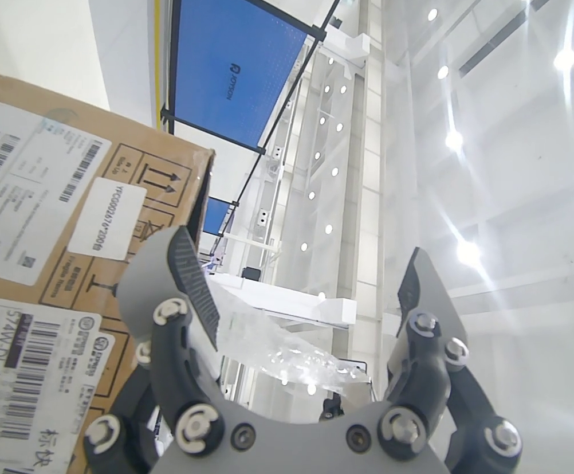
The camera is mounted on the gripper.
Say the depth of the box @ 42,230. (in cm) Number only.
13.8
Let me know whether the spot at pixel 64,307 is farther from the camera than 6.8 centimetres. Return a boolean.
true
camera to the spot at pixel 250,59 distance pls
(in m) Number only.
2.266
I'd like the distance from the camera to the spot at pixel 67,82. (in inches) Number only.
10.7
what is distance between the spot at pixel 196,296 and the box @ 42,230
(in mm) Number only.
102
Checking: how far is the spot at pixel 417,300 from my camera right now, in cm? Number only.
9.6
